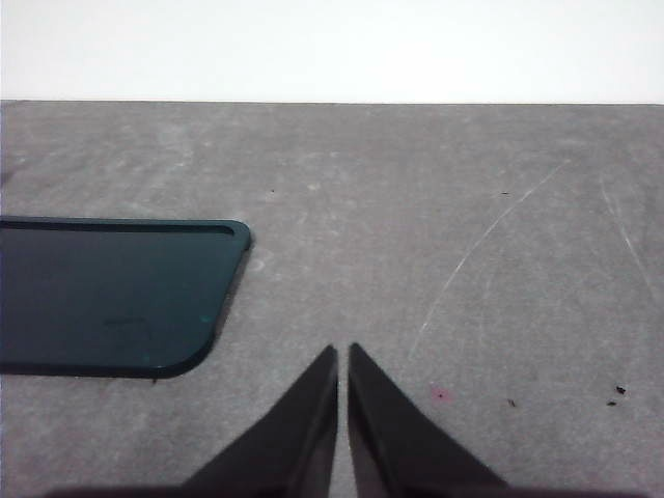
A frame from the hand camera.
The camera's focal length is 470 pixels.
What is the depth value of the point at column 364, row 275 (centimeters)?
Approximately 34.2 centimeters

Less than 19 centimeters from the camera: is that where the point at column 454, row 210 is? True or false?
False

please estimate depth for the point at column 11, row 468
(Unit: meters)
Approximately 0.218 meters

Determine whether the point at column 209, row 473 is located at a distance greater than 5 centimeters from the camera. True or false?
True

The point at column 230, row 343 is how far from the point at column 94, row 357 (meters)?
Approximately 0.076 meters

